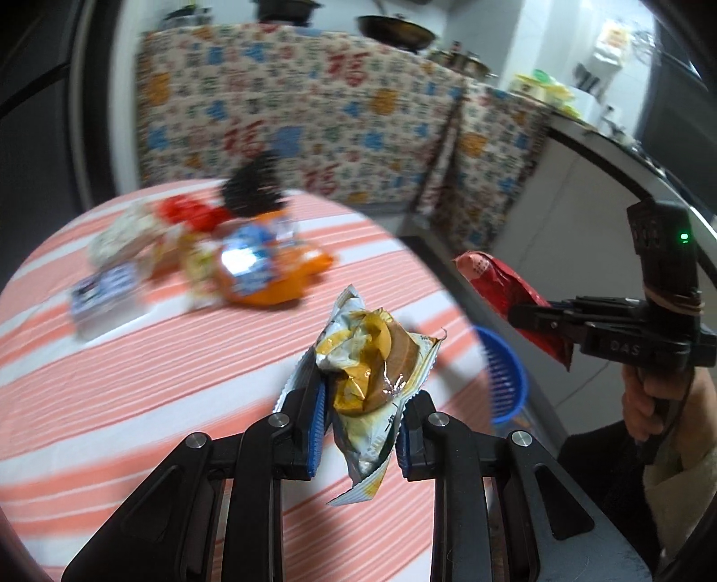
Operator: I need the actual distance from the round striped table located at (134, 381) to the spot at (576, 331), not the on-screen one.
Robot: 32.7 centimeters.
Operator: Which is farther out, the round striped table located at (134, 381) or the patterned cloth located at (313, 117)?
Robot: The patterned cloth.
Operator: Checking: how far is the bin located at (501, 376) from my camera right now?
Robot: 60.9 centimeters.
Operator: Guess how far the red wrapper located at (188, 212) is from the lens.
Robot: 30.0 centimeters.
